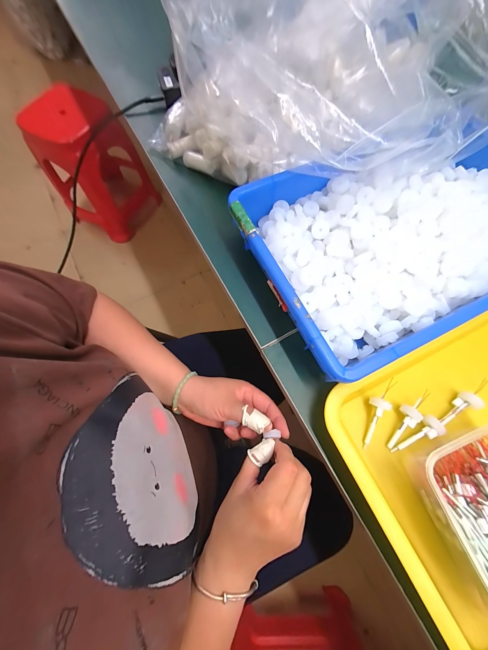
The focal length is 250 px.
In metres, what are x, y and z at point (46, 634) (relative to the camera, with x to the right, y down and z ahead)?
(-0.126, 0.199, 0.159)

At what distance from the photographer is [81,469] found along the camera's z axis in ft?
0.667

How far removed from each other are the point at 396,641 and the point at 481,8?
1396mm

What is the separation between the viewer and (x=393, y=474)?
258 mm

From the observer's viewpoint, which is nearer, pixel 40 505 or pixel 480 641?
pixel 40 505

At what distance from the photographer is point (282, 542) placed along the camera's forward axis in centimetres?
22.5

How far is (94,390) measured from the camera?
0.230 metres

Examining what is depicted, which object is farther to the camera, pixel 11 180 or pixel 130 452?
pixel 11 180

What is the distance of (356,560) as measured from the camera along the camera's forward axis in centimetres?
79.7

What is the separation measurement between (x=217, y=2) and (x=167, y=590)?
0.499 meters

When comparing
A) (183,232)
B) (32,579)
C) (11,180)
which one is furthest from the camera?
(11,180)

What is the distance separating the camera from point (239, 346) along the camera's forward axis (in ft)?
1.738

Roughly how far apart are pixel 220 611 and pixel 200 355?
0.361m

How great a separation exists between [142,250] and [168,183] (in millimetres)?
862

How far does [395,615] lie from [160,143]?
1.329 metres

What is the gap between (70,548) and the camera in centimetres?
18.4

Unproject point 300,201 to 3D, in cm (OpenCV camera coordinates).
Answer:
(7.5, -16.3, 32.5)

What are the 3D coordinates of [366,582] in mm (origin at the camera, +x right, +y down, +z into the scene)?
(380, 798, 766)

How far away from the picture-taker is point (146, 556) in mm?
208

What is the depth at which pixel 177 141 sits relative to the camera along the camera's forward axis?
369 mm

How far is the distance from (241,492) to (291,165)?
0.374 meters

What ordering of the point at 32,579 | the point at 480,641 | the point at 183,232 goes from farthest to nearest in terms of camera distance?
the point at 183,232
the point at 480,641
the point at 32,579

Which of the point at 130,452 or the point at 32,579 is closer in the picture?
the point at 32,579
